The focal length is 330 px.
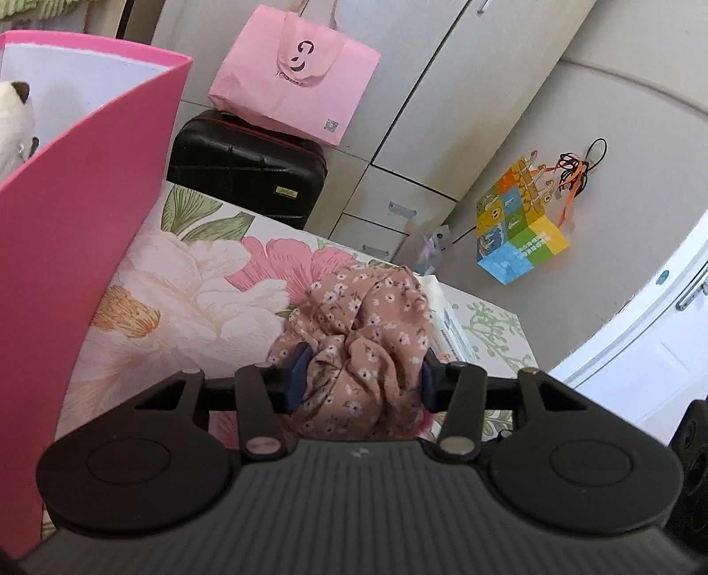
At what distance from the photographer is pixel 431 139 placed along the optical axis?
88.6cm

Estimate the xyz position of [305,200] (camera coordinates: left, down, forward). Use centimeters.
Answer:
(11.6, -16.0, 71.3)

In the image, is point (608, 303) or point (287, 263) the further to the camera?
point (608, 303)

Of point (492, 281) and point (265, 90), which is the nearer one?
point (265, 90)

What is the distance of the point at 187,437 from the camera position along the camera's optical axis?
2.32 inches

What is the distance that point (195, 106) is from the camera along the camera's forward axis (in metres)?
0.71

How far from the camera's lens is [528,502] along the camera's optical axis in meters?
0.04

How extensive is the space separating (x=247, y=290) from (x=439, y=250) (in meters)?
0.92

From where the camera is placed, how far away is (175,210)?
0.22 meters

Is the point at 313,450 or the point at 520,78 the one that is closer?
the point at 313,450

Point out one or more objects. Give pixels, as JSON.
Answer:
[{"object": "pink box", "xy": [66, 247]}]

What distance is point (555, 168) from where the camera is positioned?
2.152ft

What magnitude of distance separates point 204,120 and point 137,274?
593 millimetres

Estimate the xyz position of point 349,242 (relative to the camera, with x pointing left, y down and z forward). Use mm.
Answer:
(27, -103, 1122)

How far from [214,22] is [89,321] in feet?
2.59

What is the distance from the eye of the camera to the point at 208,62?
63.3 cm

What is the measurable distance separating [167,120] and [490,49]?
881 mm

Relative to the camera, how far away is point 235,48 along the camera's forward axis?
549mm
